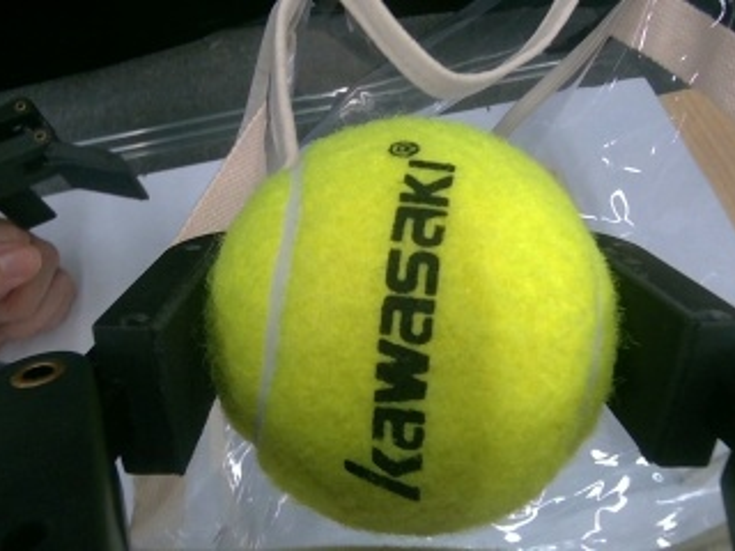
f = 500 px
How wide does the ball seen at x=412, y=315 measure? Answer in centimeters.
6.4cm
